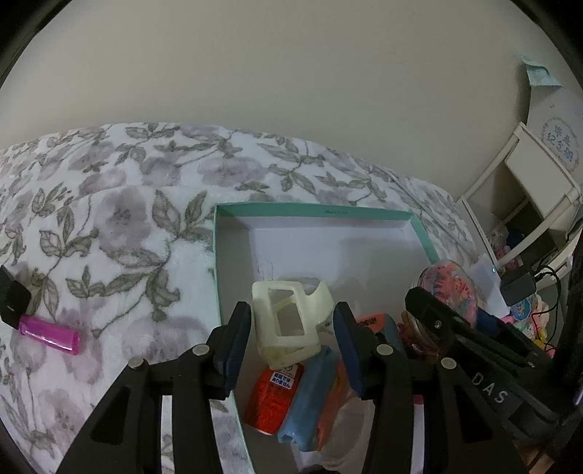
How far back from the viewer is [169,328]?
136 mm

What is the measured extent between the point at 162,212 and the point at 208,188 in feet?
0.175

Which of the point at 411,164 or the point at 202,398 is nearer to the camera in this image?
the point at 202,398

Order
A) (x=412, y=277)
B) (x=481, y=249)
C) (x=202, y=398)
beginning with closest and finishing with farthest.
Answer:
(x=202, y=398), (x=412, y=277), (x=481, y=249)

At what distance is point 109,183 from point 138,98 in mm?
174

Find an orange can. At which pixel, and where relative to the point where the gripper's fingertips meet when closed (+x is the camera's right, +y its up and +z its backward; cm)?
(273,392), offset (-1.0, -5.1, 1.5)

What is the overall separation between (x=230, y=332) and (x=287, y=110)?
321 millimetres

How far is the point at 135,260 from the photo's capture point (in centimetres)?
15.1

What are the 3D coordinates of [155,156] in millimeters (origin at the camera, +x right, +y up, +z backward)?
(-163, 114, -218)

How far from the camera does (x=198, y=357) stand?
0.227 ft

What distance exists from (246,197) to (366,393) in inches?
7.65

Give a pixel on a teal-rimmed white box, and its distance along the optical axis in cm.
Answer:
(321, 210), 20.6 cm

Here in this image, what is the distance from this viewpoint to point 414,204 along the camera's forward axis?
317 millimetres

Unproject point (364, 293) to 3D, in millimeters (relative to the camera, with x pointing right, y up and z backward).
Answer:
(68, -39, -196)

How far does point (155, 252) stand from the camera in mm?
161

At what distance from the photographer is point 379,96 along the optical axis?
0.272 metres

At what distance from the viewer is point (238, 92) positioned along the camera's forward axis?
0.260 metres

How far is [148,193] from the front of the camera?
18.3 centimetres

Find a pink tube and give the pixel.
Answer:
[49,334]

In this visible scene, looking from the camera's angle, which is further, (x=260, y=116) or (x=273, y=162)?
(x=260, y=116)

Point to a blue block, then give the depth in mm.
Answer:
(310, 394), 108 mm
